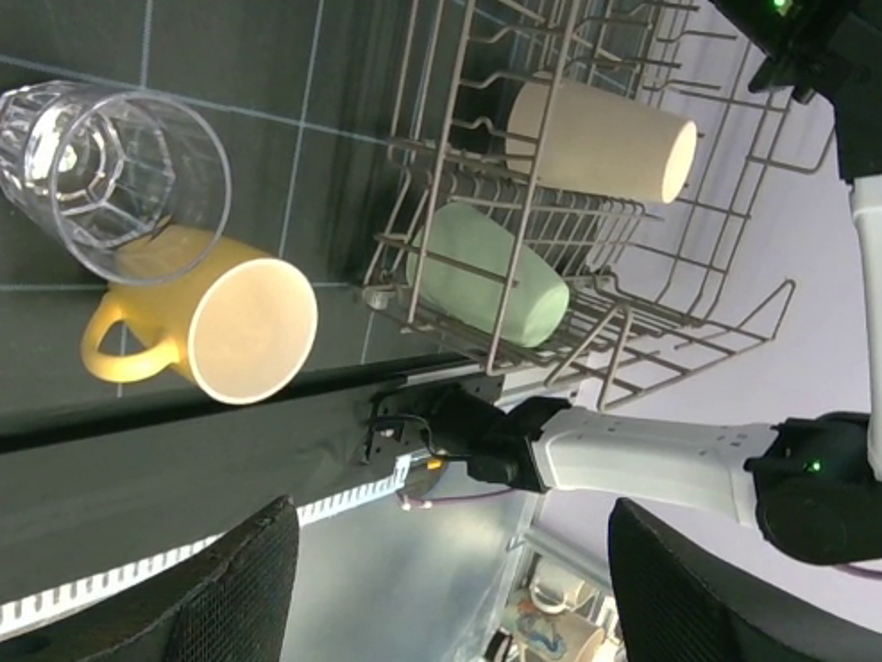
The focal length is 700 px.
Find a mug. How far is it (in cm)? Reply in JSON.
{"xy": [233, 324], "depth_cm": 35.6}
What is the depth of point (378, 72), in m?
0.483
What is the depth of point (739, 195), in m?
0.736
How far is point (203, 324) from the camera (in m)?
0.344
